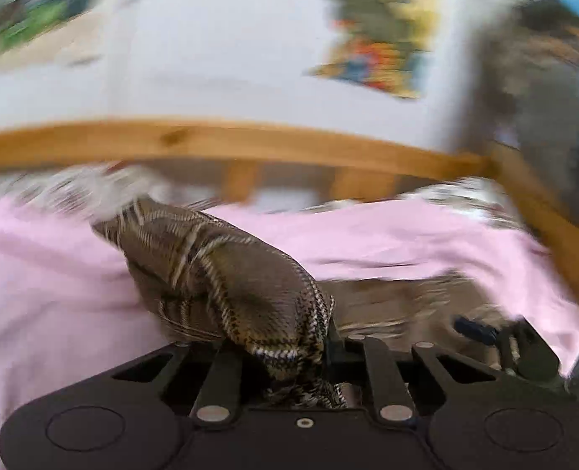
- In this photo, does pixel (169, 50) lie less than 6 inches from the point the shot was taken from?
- No.
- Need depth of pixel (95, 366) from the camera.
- Around 8.0 inches.
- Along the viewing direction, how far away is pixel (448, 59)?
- Around 20.6 inches.
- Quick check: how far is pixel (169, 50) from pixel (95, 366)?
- Around 16.5 inches.
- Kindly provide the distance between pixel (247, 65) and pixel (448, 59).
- Around 16.4 inches.
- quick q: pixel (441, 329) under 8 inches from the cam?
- No.
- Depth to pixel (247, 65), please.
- Around 17.1 inches.
